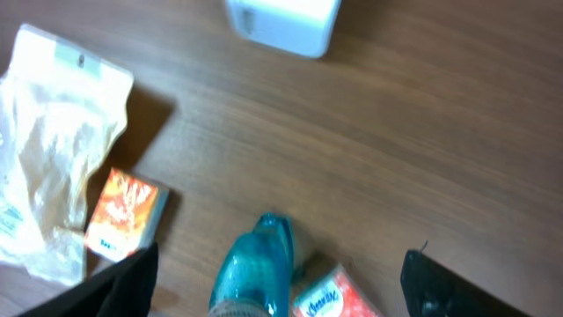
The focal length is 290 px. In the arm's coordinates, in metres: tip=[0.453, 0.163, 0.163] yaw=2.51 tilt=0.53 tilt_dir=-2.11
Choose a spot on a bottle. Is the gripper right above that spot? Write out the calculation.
Bottle: pixel (259, 269)
Spot straight below the gripper: (290, 213)
Gap right in the image ≈ -0.011 m
Gap up in the image ≈ -0.014 m
Image right, in the arm's axes = (cos(yaw), sin(yaw)) = (cos(2.51), sin(2.51)) = (-0.807, 0.590)
Image up, in the arm's axes = (-sin(yaw), cos(yaw)) = (-0.590, -0.807)
Move = gap right * image right + gap up * image up = -0.011 * (-0.807, 0.590) + (-0.014) * (-0.590, -0.807) = (0.017, 0.005) m
New position = tip + move = (0.453, 0.163) + (0.017, 0.005) = (0.470, 0.168) m
Length of the move = sqrt(0.017^2 + 0.005^2) = 0.018 m
Lined up (within 0.02 m)? 0.018 < 0.02, so yes
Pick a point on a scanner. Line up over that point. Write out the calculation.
Scanner: pixel (283, 21)
Spot straight below the gripper: (290, 213)
Gap right in the image ≈ -0.004 m
Gap up in the image ≈ 0.158 m
Image right, in the arm's axes = (cos(yaw), sin(yaw)) = (cos(2.51), sin(2.51)) = (-0.807, 0.590)
Image up, in the arm's axes = (-sin(yaw), cos(yaw)) = (-0.590, -0.807)
Move = gap right * image right + gap up * image up = -0.004 * (-0.807, 0.590) + 0.158 * (-0.590, -0.807) = (-0.090, -0.130) m
New position = tip + move = (0.453, 0.163) + (-0.090, -0.130) = (0.363, 0.033) m
Length of the move = sqrt((-0.090)^2 + (-0.130)^2) = 0.158 m
Lined up before the move (within 0.02 m)? 0.158 >= 0.02, so no
